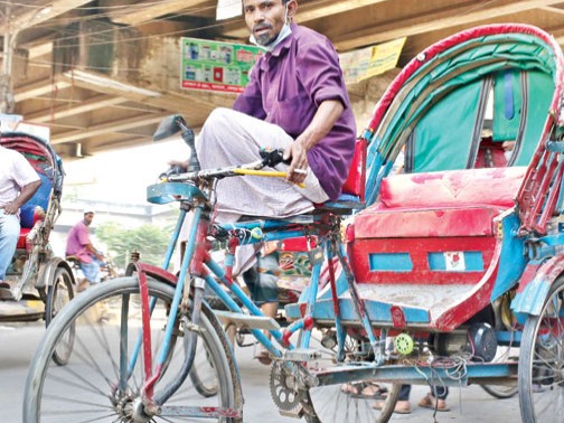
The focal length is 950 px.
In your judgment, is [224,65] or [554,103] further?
[224,65]

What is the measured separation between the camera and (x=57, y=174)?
8457 mm

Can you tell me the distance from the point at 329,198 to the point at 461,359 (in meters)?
0.89

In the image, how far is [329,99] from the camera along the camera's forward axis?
381cm

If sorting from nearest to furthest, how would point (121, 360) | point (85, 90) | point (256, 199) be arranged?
point (121, 360), point (256, 199), point (85, 90)

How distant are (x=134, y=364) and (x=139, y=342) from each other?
77 mm

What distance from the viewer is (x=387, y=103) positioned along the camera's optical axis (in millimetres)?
5207

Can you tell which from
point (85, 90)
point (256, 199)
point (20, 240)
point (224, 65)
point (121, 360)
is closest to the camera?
point (121, 360)

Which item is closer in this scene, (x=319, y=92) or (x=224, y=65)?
(x=319, y=92)

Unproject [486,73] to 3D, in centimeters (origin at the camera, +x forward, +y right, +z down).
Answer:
(534, 115, -78)

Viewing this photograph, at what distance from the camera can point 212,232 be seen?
138 inches

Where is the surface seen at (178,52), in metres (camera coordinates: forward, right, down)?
(16.42, -1.78, -2.75)

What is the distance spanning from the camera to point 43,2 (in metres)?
14.7

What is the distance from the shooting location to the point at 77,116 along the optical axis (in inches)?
989

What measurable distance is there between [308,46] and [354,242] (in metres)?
1.11

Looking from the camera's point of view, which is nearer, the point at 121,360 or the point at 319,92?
the point at 121,360

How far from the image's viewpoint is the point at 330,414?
459cm

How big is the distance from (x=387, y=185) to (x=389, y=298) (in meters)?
0.92

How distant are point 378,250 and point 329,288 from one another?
1.04ft

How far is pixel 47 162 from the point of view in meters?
9.05

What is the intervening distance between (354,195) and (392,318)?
1.86 ft

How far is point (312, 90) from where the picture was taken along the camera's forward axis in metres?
3.86

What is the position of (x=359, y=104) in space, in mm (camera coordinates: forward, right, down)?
(16753, 1373, -1886)
